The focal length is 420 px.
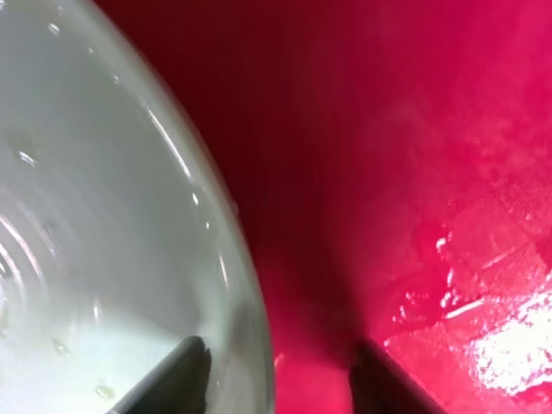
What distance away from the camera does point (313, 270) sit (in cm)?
9.3

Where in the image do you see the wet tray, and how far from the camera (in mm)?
(490, 126), 75 mm

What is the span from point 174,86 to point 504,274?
0.249ft

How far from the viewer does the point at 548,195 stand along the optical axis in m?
0.077

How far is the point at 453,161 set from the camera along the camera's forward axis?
0.257ft

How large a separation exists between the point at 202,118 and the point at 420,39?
4.3 cm

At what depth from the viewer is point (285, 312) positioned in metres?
0.099

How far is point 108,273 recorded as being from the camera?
97 millimetres

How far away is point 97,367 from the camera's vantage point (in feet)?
0.363

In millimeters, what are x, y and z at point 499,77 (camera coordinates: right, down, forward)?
(38, -22, 72)

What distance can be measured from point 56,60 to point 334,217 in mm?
62

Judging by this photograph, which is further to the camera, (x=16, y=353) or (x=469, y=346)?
(x=16, y=353)

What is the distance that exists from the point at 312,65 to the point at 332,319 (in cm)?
5.5

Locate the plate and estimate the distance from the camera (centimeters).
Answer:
(18, 166), 9.1 centimeters

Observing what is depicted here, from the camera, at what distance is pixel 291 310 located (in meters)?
0.098

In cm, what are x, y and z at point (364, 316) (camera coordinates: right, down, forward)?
(2.0, 2.4, 9.4)

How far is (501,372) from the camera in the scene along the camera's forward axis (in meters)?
0.092
